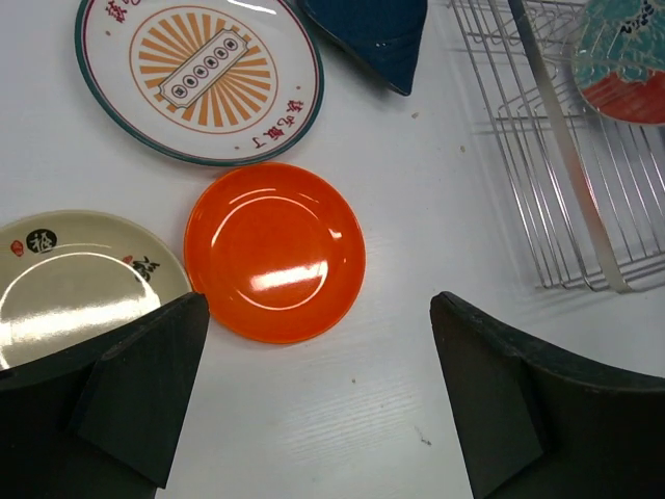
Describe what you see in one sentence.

Several colourful plates and a dark blue dish lie on a white surface beside a metal wire rack holding another patterned dish, with my two black gripper fingers at the bottom.

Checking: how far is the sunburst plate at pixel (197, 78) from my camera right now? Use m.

About 0.347m from the camera.

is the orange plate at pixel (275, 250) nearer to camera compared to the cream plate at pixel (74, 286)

nope

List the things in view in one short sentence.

I can see a plate with a sunburst design, an orange plate, a cream plate with dark characters, a dark blue dish, and a wire rack with a teal and red dish in it.

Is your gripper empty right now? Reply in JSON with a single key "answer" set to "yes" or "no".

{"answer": "yes"}

